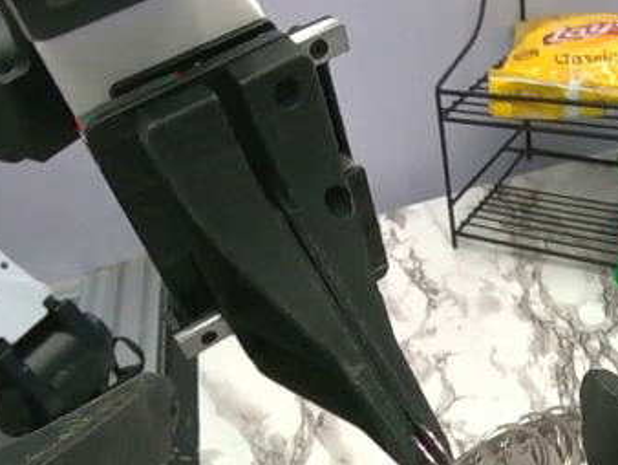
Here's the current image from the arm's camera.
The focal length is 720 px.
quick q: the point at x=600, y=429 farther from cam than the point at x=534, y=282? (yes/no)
no
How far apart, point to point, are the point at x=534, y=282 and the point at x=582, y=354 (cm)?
10.2 cm
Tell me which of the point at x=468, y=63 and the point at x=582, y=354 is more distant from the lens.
the point at x=468, y=63
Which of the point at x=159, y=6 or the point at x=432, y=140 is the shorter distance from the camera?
the point at x=159, y=6
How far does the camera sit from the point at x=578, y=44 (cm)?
63.6 cm
